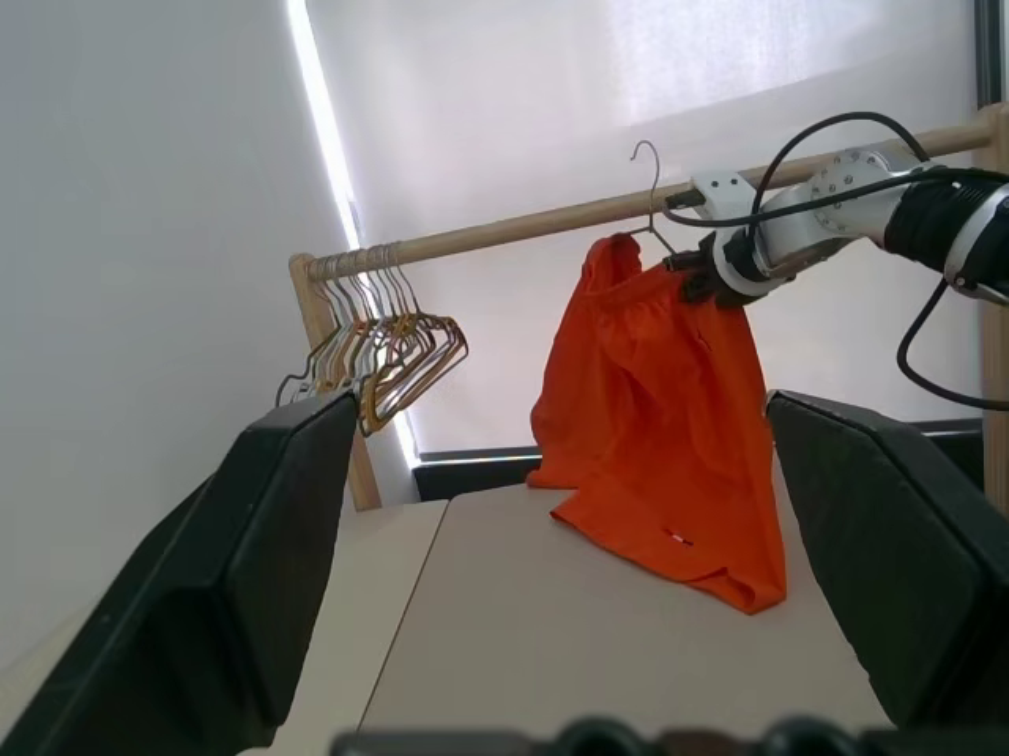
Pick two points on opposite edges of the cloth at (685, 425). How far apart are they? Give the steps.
True size: about 24.2 cm
Opposite edges: (628, 557), (737, 309)
Apparent size = sqrt((737 - 628)^2 + (557 - 309)^2) = 271 px
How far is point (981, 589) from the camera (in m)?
0.060
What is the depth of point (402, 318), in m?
0.809
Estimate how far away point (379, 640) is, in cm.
52.9
